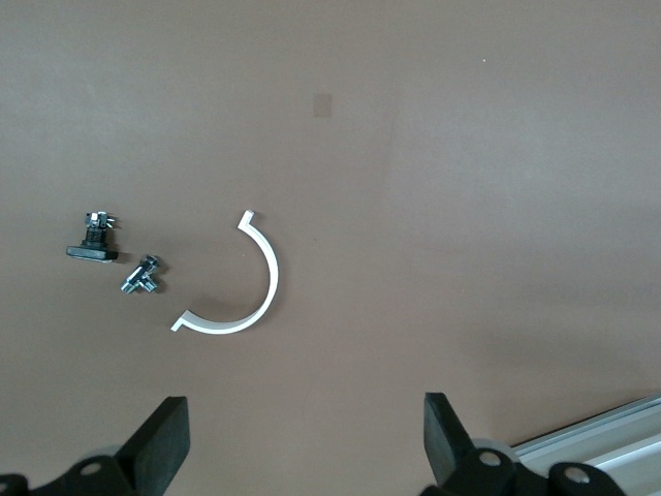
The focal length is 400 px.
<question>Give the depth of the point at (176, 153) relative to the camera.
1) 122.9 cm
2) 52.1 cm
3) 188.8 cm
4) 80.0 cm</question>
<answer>2</answer>
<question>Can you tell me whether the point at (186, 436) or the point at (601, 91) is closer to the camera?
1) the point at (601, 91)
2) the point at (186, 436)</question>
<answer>2</answer>
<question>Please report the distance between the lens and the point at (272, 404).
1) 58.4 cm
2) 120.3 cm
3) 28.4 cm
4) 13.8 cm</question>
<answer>1</answer>
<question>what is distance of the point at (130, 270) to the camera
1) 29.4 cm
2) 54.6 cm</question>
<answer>2</answer>
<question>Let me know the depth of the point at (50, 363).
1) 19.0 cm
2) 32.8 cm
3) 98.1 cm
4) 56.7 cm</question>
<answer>4</answer>
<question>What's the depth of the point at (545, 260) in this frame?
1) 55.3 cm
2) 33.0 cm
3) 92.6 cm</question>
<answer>1</answer>
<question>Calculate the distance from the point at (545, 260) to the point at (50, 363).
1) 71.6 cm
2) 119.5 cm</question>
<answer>1</answer>
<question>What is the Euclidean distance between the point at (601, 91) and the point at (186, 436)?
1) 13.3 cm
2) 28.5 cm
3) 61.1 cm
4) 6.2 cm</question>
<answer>3</answer>
